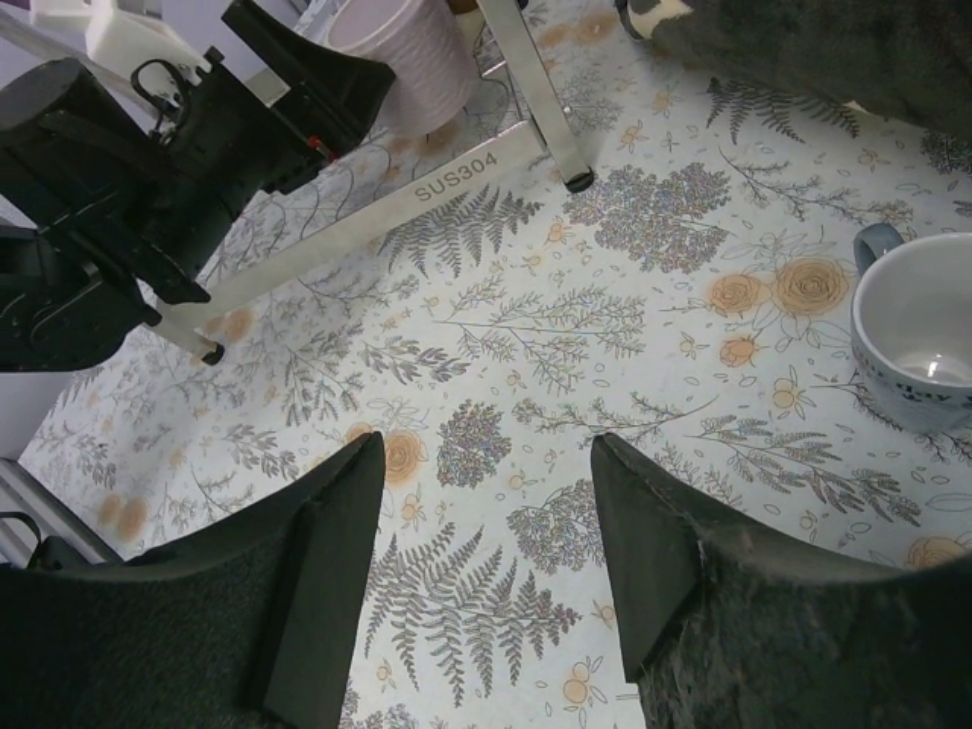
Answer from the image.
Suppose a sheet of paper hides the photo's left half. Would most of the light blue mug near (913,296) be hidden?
No
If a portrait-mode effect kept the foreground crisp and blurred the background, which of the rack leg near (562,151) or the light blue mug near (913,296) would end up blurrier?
The rack leg
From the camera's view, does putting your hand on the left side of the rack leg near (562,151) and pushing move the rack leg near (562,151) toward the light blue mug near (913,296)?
Yes
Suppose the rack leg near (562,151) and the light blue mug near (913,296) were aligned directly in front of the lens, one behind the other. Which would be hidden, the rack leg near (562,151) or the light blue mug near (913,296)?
The rack leg
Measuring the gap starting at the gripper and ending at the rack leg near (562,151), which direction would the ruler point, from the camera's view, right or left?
Right
